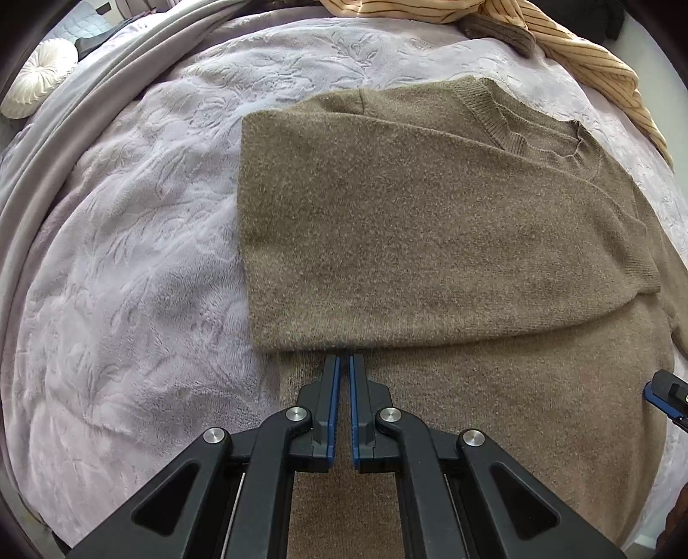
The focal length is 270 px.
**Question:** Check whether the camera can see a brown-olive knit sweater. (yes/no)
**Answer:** yes

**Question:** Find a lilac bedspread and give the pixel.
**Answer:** (129, 259)

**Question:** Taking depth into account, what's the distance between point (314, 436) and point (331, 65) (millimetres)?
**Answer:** A string stretched from point (314, 436) to point (331, 65) would measure 284 millimetres.

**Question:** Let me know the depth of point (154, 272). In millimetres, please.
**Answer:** Point (154, 272) has a depth from the camera of 133 millimetres.

